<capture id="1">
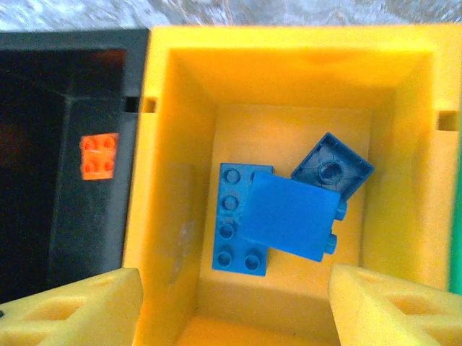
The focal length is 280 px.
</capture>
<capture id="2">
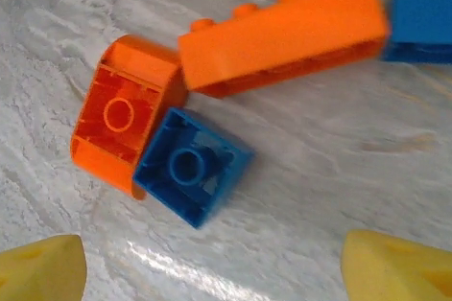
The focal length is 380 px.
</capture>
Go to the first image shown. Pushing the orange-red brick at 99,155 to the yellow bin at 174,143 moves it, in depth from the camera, closer
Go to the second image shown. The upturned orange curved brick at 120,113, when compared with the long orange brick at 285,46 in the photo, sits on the left.
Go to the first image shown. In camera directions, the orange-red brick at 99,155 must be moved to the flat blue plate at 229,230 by 9.3 centimeters right, 4.6 centimeters down and 3.6 centimeters back.
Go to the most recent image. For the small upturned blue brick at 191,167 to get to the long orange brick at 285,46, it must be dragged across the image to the right.
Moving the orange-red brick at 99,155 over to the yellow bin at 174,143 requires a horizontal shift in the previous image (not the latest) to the right.
